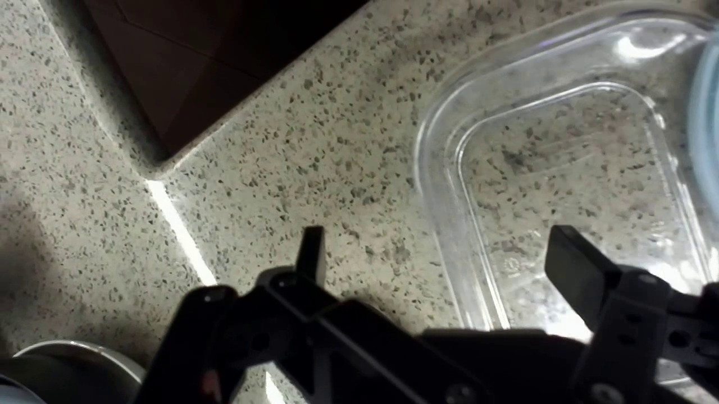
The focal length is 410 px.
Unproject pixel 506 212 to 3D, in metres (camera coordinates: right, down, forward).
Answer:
(0.079, 0.005, 0.225)

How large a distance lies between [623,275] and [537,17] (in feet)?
0.490

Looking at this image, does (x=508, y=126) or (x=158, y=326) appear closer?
(x=508, y=126)

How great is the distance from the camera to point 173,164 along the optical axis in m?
0.278

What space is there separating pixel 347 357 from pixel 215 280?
0.214 meters

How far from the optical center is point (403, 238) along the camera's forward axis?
9.51 inches

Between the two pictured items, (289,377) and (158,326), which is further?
(158,326)

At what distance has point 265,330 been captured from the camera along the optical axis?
11.3 centimetres

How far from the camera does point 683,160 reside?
20.2 cm

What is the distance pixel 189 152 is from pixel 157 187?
0.114 feet

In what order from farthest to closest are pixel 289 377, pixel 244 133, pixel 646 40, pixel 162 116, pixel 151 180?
pixel 162 116 > pixel 151 180 > pixel 244 133 > pixel 646 40 > pixel 289 377

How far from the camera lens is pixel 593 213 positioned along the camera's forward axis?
0.700 feet

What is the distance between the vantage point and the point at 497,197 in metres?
0.225

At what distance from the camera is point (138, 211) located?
28.7cm

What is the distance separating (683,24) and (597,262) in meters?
0.148

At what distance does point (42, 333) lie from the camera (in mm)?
318

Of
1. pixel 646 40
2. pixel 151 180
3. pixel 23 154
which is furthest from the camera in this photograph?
pixel 23 154

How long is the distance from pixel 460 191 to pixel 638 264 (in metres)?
0.096

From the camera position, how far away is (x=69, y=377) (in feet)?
0.800

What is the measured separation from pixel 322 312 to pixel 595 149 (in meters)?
0.181

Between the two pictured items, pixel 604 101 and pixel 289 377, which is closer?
pixel 289 377

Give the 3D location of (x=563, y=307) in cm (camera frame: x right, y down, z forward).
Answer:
(10.8, 5.6, 22.0)

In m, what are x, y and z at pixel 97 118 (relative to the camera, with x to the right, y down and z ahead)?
(-0.187, -0.060, 0.290)
